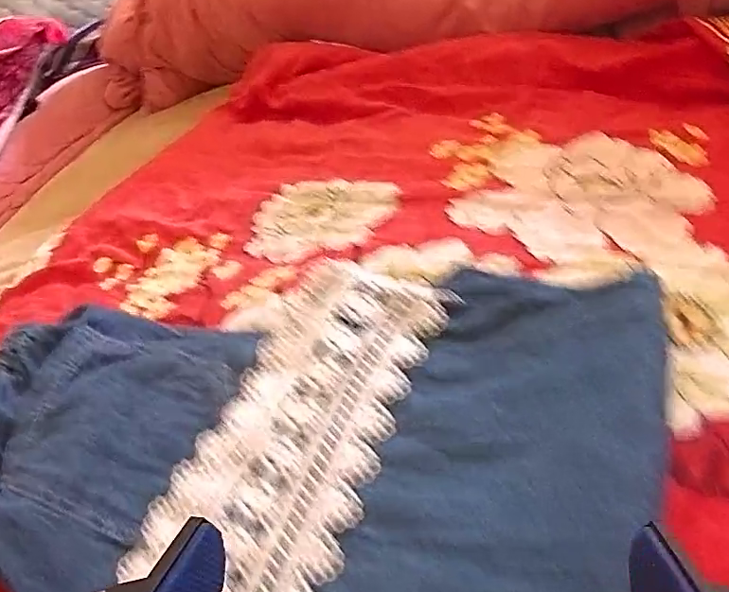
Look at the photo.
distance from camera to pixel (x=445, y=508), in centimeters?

It's about 19 centimeters away.

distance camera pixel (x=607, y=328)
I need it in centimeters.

I'd say 22 centimeters.

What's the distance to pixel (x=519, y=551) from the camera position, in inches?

I'd estimate 6 inches.

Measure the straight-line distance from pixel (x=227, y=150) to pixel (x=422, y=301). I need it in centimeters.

Approximately 39 centimeters.

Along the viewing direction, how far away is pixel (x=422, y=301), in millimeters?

Roughly 261 millimeters from the viewpoint.

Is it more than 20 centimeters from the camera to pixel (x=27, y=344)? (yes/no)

yes

